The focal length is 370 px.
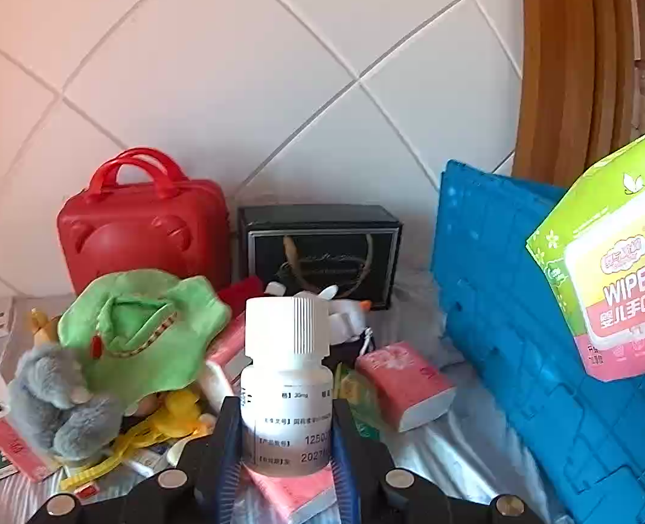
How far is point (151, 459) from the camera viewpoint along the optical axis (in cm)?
32.9

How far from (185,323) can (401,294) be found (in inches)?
17.54

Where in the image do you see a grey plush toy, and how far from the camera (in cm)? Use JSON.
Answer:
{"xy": [60, 401], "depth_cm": 25.7}

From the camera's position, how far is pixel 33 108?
47.0 cm

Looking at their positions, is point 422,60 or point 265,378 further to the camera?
point 422,60

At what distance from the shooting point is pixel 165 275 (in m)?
0.447

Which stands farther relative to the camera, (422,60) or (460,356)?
(422,60)

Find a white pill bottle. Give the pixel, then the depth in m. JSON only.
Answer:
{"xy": [287, 389], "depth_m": 0.097}

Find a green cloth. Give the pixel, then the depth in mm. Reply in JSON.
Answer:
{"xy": [145, 329], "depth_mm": 360}

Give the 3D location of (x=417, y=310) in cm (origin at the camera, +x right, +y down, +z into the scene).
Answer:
(17.6, 8.5, 66.3)

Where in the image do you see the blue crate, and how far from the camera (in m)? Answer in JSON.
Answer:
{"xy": [555, 359], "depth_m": 0.331}

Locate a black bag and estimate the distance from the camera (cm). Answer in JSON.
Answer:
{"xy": [320, 256], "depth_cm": 59.1}

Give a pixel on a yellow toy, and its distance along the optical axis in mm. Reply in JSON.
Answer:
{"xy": [139, 437], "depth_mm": 339}

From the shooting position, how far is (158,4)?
48.0cm

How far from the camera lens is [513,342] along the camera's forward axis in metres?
0.404

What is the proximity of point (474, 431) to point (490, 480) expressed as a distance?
0.260ft

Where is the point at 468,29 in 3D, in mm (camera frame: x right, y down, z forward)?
(363, -568, 718)

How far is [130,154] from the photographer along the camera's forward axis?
0.498 meters

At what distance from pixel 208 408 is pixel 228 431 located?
13.00 inches

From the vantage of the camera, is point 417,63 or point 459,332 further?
point 417,63

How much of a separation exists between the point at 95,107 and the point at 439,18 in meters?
0.736

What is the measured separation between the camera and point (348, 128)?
727 mm

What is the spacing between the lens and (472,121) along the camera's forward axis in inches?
32.27
